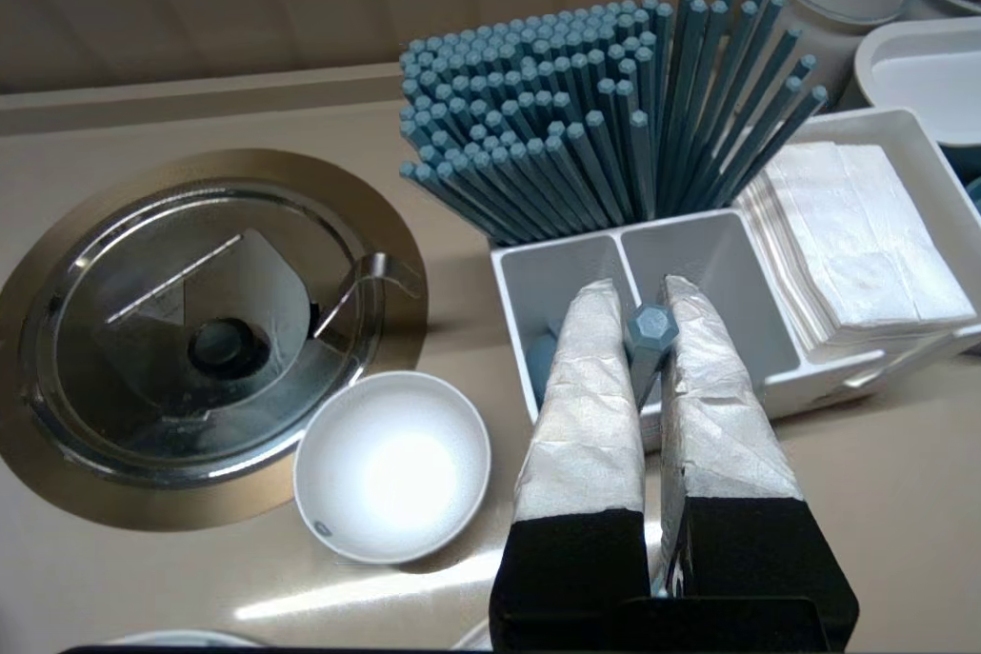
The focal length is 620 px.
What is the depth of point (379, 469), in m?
0.39
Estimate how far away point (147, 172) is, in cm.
49.2
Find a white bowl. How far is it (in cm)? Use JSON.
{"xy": [393, 453], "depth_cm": 39.3}
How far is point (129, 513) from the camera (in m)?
0.39
